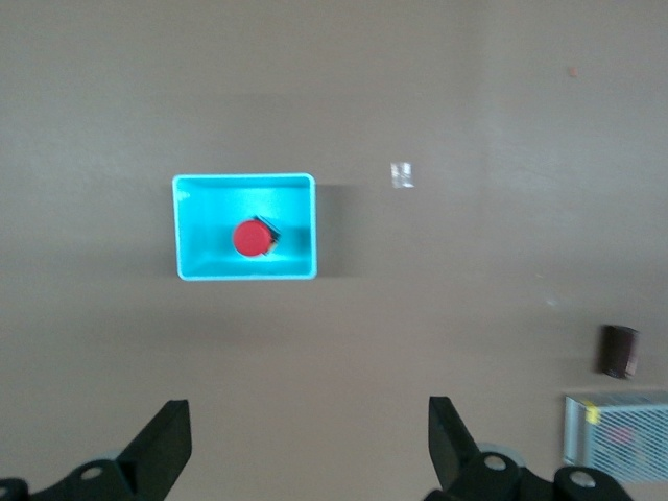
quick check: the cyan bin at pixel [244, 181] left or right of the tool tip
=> left
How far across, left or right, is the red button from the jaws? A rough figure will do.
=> 8 cm to the left
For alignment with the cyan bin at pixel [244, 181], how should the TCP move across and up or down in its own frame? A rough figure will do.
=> 9 cm to the left, 12 cm up
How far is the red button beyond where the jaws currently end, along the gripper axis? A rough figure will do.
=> approximately 25 cm
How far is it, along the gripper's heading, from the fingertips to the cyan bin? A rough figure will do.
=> approximately 29 cm
